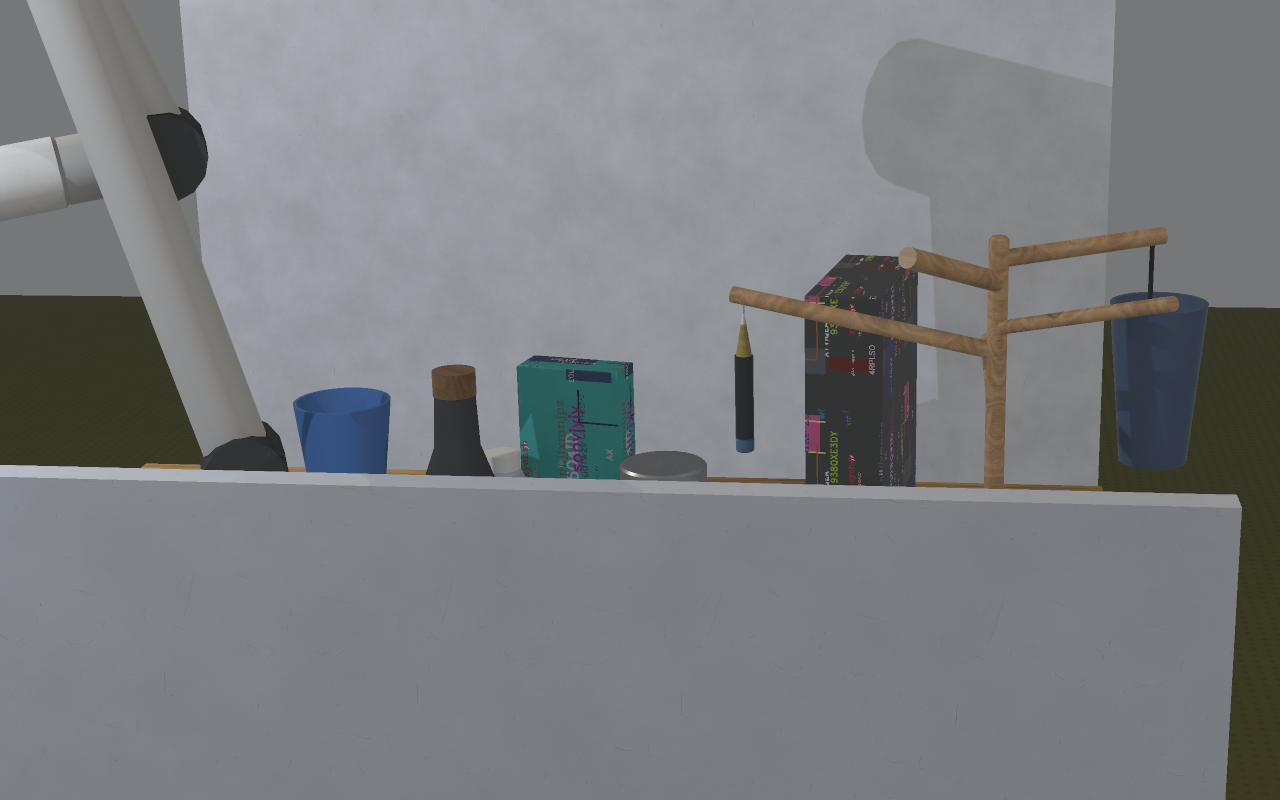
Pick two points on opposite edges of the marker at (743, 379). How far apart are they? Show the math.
Physical span ≈ 10.0 cm
Opposite edges: (743, 313), (745, 452)
Span in pixels = √((745 - 743)² + (452 - 313)²) = 139 px
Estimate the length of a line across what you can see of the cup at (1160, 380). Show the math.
Physical span ≈ 5.5 cm
Opposite edges: (1114, 374), (1196, 386)
Span in pixels = √((1196 - 1114)² + (386 - 374)²) = 83 px
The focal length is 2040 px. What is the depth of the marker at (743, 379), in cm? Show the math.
Distance = focal length × physical span / span in pixels = 2040 × 10.0 / 139 = 146.8 cm
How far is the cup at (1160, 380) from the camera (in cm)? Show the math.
Distance = focal length × physical span / span in pixels = 2040 × 5.5 / 83 = 135.2 cm
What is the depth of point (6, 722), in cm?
112.3
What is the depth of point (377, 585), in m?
1.064
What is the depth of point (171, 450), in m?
4.867
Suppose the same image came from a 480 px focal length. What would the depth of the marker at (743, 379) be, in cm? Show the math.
Distance = focal length × physical span / span in pixels = 480 × 10.0 / 139 = 34.5 cm
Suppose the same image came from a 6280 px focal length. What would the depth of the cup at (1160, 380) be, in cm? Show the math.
Distance = focal length × physical span / span in pixels = 6280 × 5.5 / 83 = 416.1 cm
